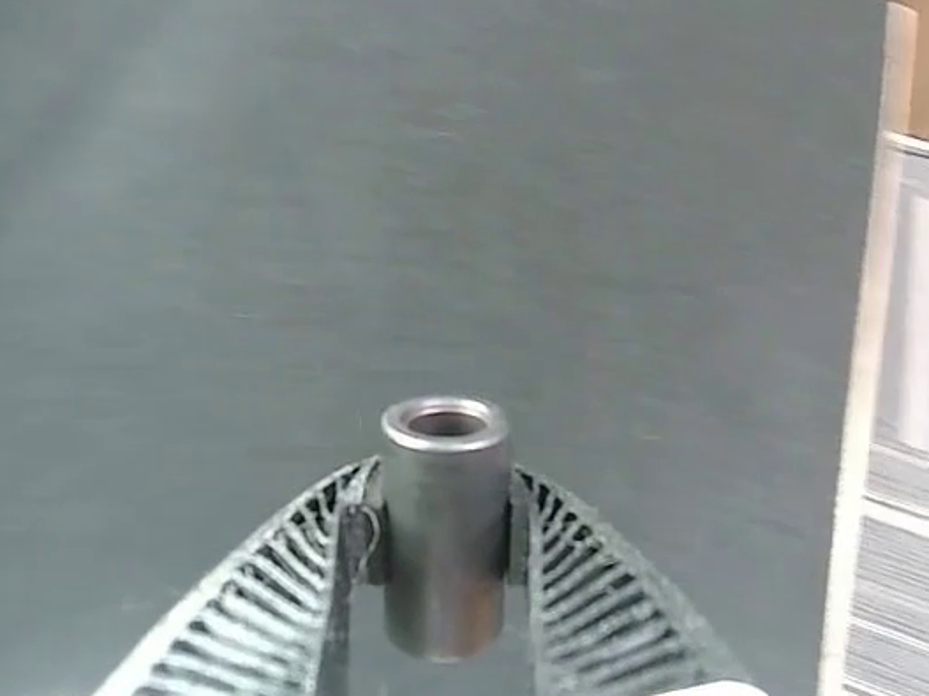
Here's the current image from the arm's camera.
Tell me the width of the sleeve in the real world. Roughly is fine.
20 mm
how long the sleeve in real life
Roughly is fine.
41 mm
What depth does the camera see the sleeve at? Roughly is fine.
119 mm
